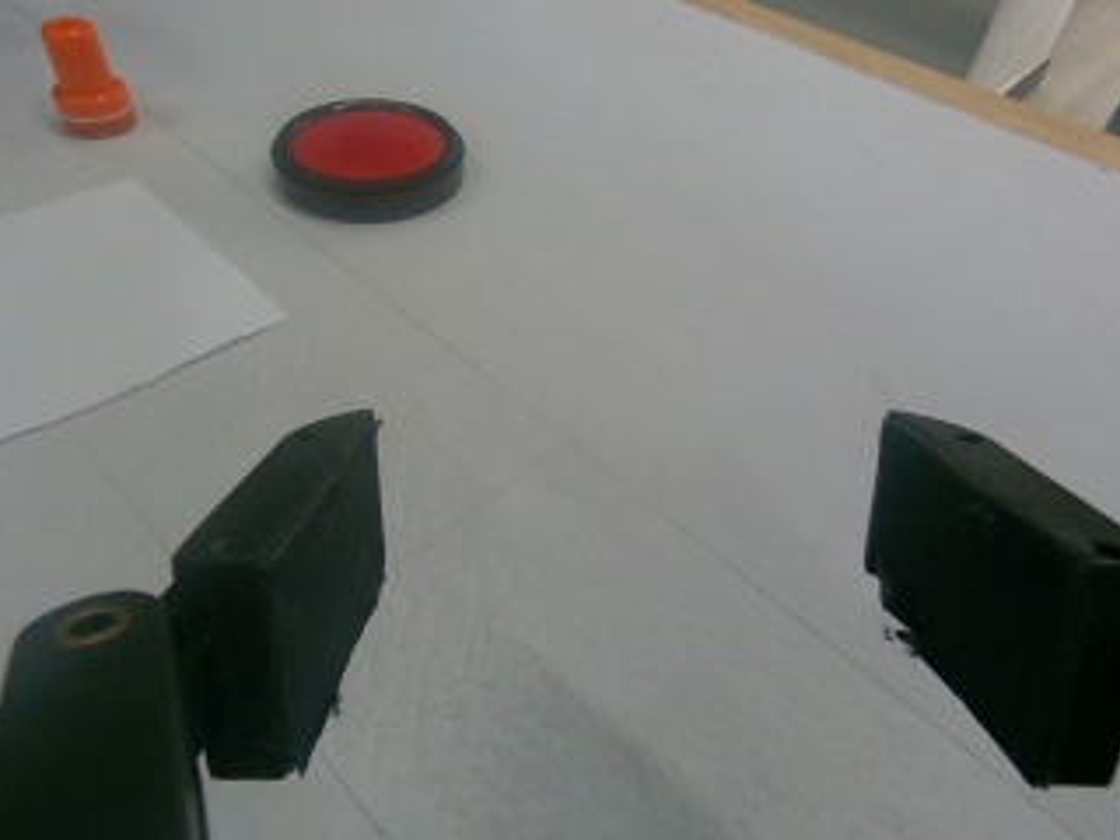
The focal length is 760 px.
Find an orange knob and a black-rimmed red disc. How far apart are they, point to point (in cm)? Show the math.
Orange knob: pixel (92, 99), depth ≈ 28.1 cm
Black-rimmed red disc: pixel (365, 152), depth ≈ 27.3 cm
Gap across the image ≈ 10.7 cm
Depth gap = 28.1 − 27.3 = 0.8 cm
Distance = √(gap across the image² + depth gap²) = √(10.7² + 0.8²) = 10.7 cm
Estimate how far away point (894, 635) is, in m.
0.169
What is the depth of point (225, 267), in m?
0.240
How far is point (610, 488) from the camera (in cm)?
19.2
